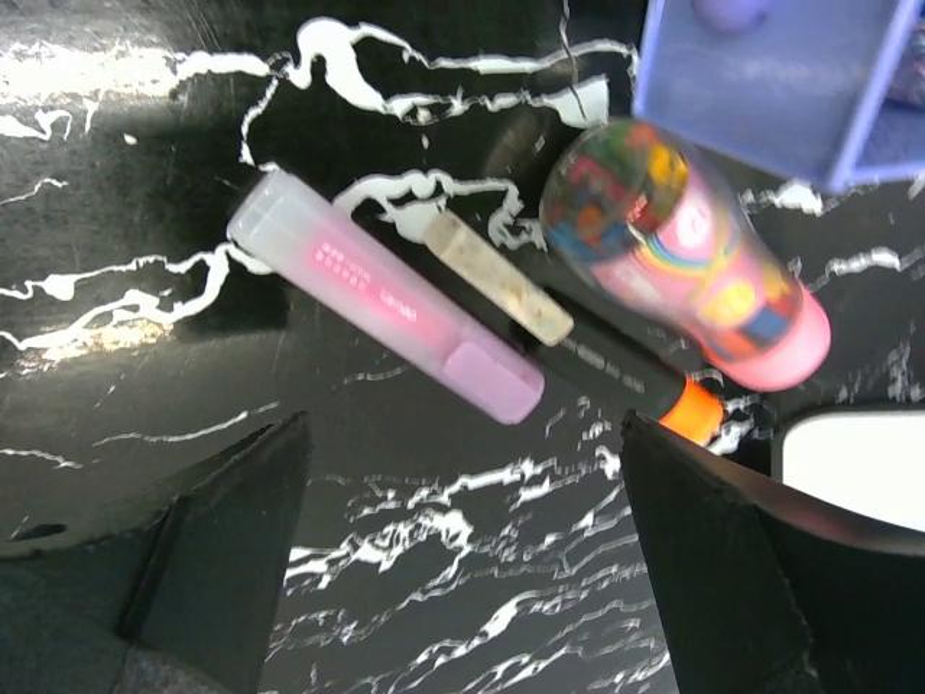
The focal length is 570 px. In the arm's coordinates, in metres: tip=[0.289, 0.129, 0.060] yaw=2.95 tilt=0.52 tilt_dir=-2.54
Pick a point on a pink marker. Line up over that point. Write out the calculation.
Pink marker: at (385, 298)
Where the gripper would land: (418, 360)
Error right in the image ≈ -0.010 m
Error up in the image ≈ 0.024 m
Image right, in the arm's axes = (cos(yaw), sin(yaw)) = (cos(2.95), sin(2.95)) = (-0.982, 0.190)
Image up, in the arm's axes = (-sin(yaw), cos(yaw)) = (-0.190, -0.982)
Move = error right * image right + error up * image up = -0.010 * (-0.982, 0.190) + 0.024 * (-0.190, -0.982) = (0.005, -0.025) m
Target = tip + move = (0.289, 0.129) + (0.005, -0.025) = (0.294, 0.104) m
Length of the move = sqrt(0.005^2 + (-0.025)^2) = 0.025 m
Already lined up (within 0.02 m)? 0.025 >= 0.02, so no
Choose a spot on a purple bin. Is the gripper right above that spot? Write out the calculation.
Purple bin: at (781, 73)
Where the gripper would land: (418, 360)
Error right in the image ≈ 0.077 m
Error up in the image ≈ 0.082 m
Image right, in the arm's axes = (cos(yaw), sin(yaw)) = (cos(2.95), sin(2.95)) = (-0.982, 0.190)
Image up, in the arm's axes = (-sin(yaw), cos(yaw)) = (-0.190, -0.982)
Move = error right * image right + error up * image up = 0.077 * (-0.982, 0.190) + 0.082 * (-0.190, -0.982) = (-0.091, -0.066) m
Target = tip + move = (0.289, 0.129) + (-0.091, -0.066) = (0.198, 0.063) m
Length of the move = sqrt((-0.091)^2 + (-0.066)^2) = 0.112 m
Lined up (within 0.02 m)? 0.112 >= 0.02, so no
